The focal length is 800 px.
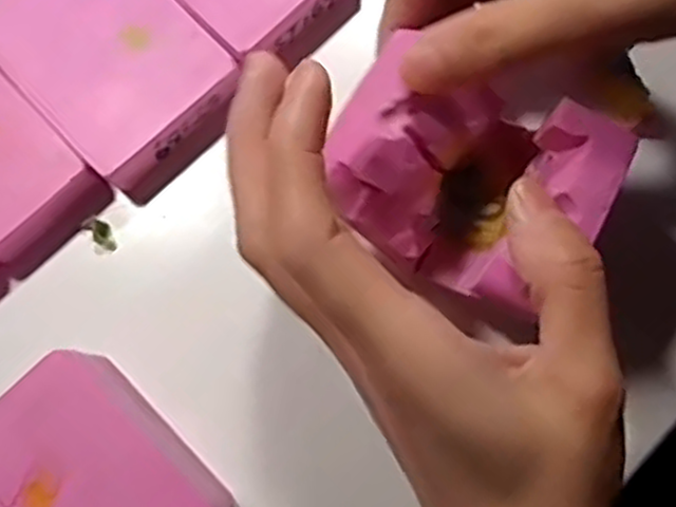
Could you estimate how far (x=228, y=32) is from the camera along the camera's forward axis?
10.64 inches

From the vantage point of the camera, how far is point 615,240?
271mm

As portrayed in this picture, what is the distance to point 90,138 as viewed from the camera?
0.877ft

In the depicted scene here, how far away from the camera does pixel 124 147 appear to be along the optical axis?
0.877 ft

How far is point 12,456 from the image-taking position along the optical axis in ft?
0.78

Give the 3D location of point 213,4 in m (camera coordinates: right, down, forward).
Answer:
(-0.042, -0.086, 0.272)

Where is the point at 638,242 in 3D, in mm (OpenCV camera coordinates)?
(104, -4, 269)

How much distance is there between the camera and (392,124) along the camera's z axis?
0.706 ft

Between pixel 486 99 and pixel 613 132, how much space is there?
0.142 ft

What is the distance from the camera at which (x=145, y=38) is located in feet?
0.89

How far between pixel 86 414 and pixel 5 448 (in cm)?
2.3

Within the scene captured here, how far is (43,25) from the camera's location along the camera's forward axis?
0.27 meters

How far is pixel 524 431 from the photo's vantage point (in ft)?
0.61

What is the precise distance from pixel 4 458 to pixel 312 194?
124 millimetres

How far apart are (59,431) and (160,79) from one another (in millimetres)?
115

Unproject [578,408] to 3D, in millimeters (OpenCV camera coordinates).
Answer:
(57, 36, 186)
